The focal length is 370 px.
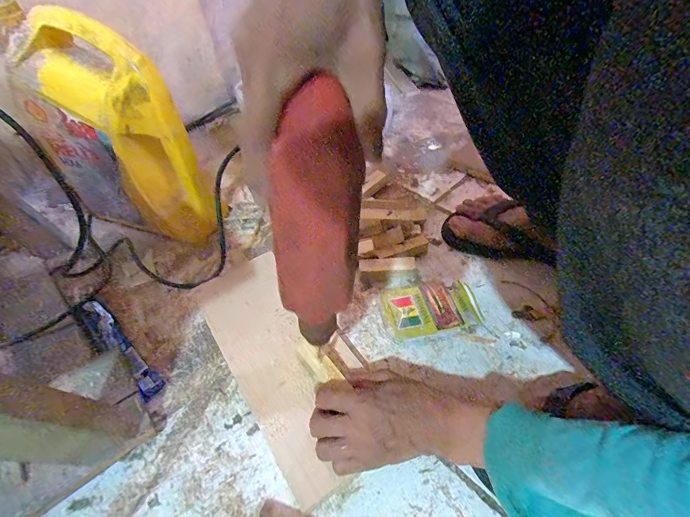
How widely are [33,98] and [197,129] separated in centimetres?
35.3

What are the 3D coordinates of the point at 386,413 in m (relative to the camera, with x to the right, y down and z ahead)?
(0.035, 0.129, 0.306)

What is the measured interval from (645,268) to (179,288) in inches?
20.97

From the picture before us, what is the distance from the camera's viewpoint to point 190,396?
402 millimetres

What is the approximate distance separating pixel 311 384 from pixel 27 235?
0.520 metres

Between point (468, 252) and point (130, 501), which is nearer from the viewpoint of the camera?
point (130, 501)

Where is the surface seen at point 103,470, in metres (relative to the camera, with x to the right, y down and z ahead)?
(-0.234, 0.206, 0.352)

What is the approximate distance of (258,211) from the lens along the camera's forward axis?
0.605m

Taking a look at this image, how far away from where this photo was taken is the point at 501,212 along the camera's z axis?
0.513 m

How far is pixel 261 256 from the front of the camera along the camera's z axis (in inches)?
20.43

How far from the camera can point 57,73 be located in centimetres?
43.0

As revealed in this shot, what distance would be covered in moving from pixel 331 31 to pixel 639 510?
332mm

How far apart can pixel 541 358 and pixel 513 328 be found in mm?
43

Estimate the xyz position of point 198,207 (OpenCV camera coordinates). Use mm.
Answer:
(-218, -76, 545)

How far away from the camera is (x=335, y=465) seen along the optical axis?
0.309 meters

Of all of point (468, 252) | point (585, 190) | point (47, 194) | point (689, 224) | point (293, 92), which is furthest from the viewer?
point (47, 194)

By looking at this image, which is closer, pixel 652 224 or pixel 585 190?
pixel 652 224

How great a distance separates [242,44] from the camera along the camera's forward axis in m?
0.780

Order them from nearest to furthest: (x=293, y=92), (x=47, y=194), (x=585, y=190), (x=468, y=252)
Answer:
1. (x=293, y=92)
2. (x=585, y=190)
3. (x=468, y=252)
4. (x=47, y=194)

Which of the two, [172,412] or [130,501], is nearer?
[130,501]

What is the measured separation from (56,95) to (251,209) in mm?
282

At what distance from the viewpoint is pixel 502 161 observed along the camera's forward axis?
0.411 meters

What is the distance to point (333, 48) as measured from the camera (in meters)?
0.186
